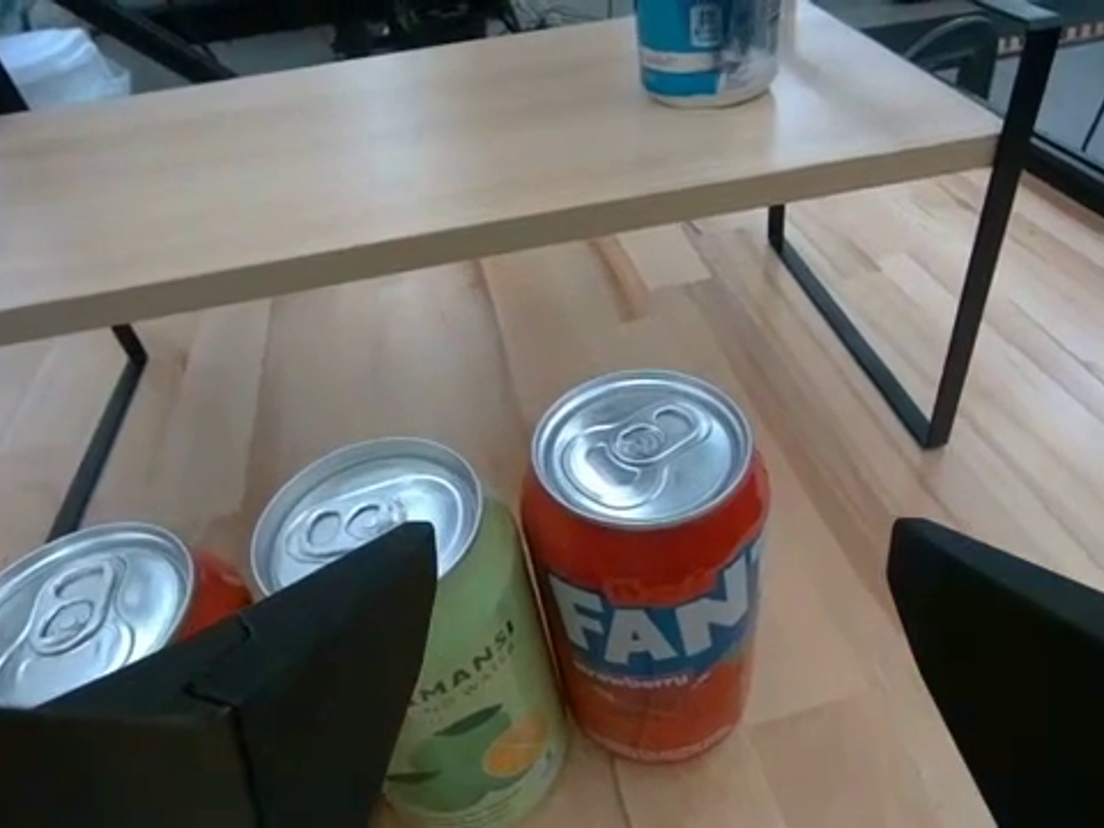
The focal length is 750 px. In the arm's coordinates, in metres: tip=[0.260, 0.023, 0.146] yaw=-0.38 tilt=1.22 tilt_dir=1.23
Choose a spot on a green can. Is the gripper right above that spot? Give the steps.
Green can: pixel (481, 739)
Spot straight below the gripper: below the image
Gap right in the image ≈ -0.054 m
Gap up in the image ≈ 0.022 m
Image right, in the arm's axes = (cos(yaw), sin(yaw)) = (cos(-0.38), sin(-0.38)) = (0.929, -0.371)
Image up, in the arm's axes = (-sin(yaw), cos(yaw)) = (0.371, 0.929)
Move = gap right * image right + gap up * image up = -0.054 * (0.929, -0.371) + 0.022 * (0.371, 0.929) = (-0.042, 0.040) m
Goal = tip + move = (0.260, 0.023) + (-0.042, 0.040) = (0.218, 0.063) m
Distance to move = sqrt((-0.042)^2 + 0.040^2) = 0.058 m
Lined up (within 0.02 m)? 0.058 >= 0.02, so no
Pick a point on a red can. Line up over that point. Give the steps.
Red can: pixel (645, 502)
Spot straight below the gripper: below the image
Gap right in the image ≈ -0.005 m
Gap up in the image ≈ 0.048 m
Image right, in the arm's axes = (cos(yaw), sin(yaw)) = (cos(-0.38), sin(-0.38)) = (0.929, -0.371)
Image up, in the arm's axes = (-sin(yaw), cos(yaw)) = (0.371, 0.929)
Move = gap right * image right + gap up * image up = -0.005 * (0.929, -0.371) + 0.048 * (0.371, 0.929) = (0.013, 0.046) m
Goal = tip + move = (0.260, 0.023) + (0.013, 0.046) = (0.273, 0.069) m
Distance to move = sqrt(0.013^2 + 0.046^2) = 0.048 m
Lined up to begin with (within 0.02 m)? 0.048 >= 0.02, so no
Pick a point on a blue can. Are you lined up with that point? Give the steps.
Blue can: pixel (707, 37)
Spot straight below the gripper: below the image
Gap right in the image ≈ 0.027 m
Gap up in the image ≈ 0.223 m
Image right, in the arm's axes = (cos(yaw), sin(yaw)) = (cos(-0.38), sin(-0.38)) = (0.929, -0.371)
Image up, in the arm's axes = (-sin(yaw), cos(yaw)) = (0.371, 0.929)
Move = gap right * image right + gap up * image up = 0.027 * (0.929, -0.371) + 0.223 * (0.371, 0.929) = (0.108, 0.197) m
Goal = tip + move = (0.260, 0.023) + (0.108, 0.197) = (0.368, 0.220) m
Distance to move = sqrt(0.108^2 + 0.197^2) = 0.225 m
Lined up (within 0.02 m)? 0.225 >= 0.02, so no
